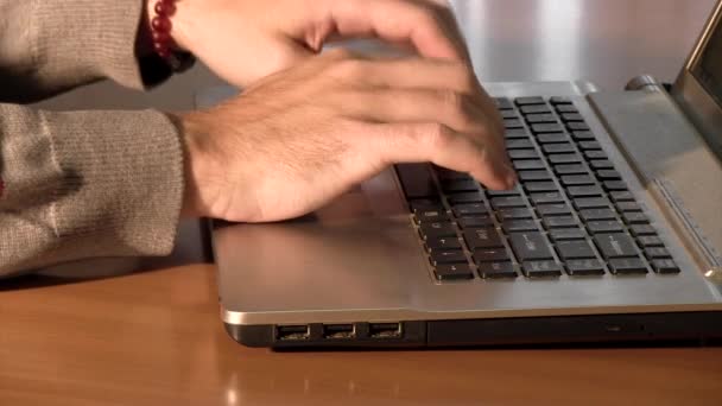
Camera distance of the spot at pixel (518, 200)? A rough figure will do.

Around 85 centimetres.

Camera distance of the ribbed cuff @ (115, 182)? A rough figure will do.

Around 82 centimetres.

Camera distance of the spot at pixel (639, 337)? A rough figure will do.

Around 77 centimetres.

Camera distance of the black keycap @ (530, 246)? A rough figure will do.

Around 80 centimetres.

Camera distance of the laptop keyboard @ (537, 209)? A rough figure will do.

Around 84 centimetres.

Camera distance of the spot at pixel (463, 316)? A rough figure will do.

Around 76 centimetres.

